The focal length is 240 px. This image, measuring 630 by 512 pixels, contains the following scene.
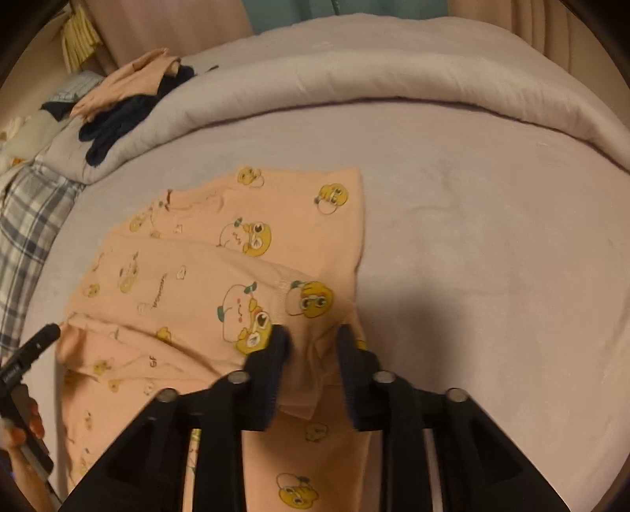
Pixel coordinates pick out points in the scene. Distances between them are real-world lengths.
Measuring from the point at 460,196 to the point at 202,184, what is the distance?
24.4cm

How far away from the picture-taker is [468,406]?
0.06 metres

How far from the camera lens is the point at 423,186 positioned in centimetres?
16.8

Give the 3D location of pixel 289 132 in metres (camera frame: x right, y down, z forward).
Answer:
(-0.037, -0.149, 0.243)

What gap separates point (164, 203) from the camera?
0.22 metres

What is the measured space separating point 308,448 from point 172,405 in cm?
8.1

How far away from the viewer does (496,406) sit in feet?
0.29

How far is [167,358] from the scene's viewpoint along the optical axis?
140 mm

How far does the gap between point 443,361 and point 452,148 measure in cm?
18.2

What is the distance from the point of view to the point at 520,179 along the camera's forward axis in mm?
152

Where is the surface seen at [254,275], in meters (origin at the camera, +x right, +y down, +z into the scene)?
(-0.044, 0.006, 0.154)

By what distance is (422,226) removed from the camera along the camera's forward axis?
152 mm

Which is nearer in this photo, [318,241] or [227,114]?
[318,241]

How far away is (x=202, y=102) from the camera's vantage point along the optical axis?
0.26 metres

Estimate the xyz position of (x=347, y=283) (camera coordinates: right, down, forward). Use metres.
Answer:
(0.014, 0.010, 0.140)

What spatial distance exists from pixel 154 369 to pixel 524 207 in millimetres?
312

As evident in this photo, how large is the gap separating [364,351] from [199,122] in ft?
1.22

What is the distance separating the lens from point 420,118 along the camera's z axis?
21.1cm

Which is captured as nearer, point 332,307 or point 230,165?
point 332,307

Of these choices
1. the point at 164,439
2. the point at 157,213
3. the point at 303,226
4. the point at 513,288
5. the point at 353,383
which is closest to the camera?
the point at 164,439

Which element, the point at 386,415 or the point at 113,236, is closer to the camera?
the point at 386,415

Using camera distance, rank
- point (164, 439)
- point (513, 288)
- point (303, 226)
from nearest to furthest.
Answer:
point (164, 439)
point (513, 288)
point (303, 226)

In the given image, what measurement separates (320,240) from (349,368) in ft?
0.30
